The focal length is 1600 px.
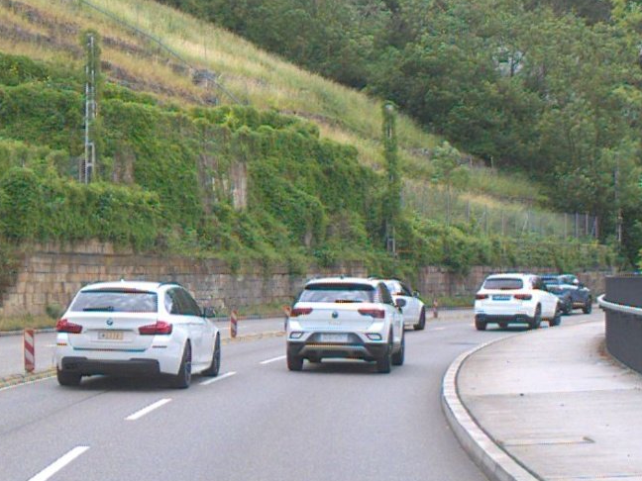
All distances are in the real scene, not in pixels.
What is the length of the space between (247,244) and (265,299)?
2115 mm

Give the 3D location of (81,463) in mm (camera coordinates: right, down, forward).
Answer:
(-2022, 1800, 13369)

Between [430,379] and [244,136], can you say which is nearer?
[430,379]

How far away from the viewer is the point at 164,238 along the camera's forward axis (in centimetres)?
5489

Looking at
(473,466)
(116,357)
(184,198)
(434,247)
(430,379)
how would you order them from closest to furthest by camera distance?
(473,466), (116,357), (430,379), (184,198), (434,247)

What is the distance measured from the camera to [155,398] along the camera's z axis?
20.6 metres

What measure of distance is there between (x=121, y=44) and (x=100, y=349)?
55.6m

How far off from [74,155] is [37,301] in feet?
37.0

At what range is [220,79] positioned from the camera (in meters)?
79.8

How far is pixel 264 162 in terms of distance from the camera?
6599cm

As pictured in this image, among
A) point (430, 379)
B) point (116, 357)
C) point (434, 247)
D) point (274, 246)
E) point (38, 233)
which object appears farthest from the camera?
point (434, 247)

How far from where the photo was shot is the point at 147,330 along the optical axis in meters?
21.4

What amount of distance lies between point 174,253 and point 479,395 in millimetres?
36192

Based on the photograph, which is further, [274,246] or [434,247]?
[434,247]

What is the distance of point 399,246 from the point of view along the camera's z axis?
75.1 m

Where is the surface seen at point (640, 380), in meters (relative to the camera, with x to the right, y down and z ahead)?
(4.09, 1.73, 21.16)

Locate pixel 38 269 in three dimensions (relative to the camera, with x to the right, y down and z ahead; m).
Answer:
(-7.95, 0.78, 44.46)

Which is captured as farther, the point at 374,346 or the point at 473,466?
the point at 374,346

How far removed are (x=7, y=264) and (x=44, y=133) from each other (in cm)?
1139

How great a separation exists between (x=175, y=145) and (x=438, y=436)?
43.3m

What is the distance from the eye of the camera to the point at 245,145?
65313mm

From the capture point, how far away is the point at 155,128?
58.2m

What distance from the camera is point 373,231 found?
7493 centimetres
